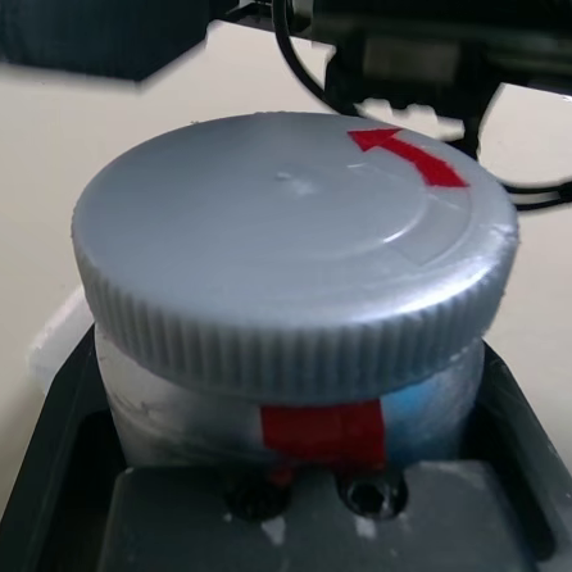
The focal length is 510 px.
Prompt: Taking horizontal pixel position as a number rising toward the right, does the curved red arrow score lower than the grey cap at (287, 258)?
Response: no

Prompt: Rotate the picture so its left edge becomes the top. Is the grey cap at (287, 258) now above or below the curved red arrow?
Response: above

